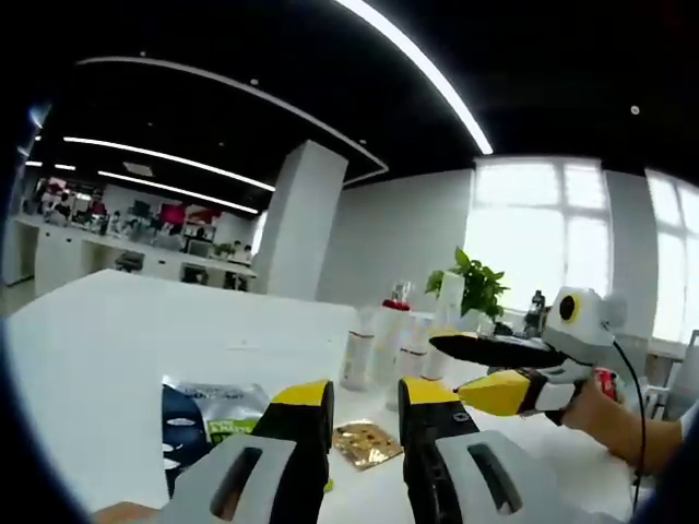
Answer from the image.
Distance of the gold sachet seen at (366, 445) from the lens, in centimetres?
17 cm

How much farther off is the point at (423, 187) than the point at (544, 288), in centimetres?
122 cm

How far away does the white pillar seen at (295, 224) sit from the point where this was shot, in centimetres?
290 cm

